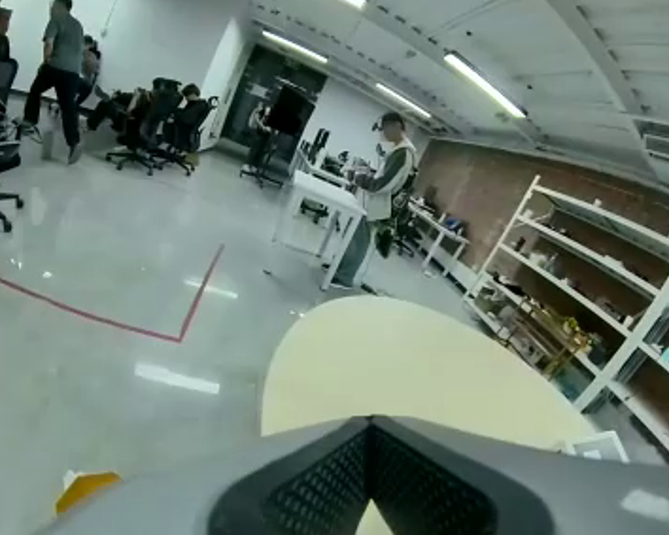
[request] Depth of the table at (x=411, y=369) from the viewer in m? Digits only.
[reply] 0.60
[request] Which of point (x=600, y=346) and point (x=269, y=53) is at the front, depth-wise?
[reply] point (x=600, y=346)
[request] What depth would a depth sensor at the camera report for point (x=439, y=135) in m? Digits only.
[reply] 6.24
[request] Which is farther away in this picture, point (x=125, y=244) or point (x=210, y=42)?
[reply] point (x=210, y=42)
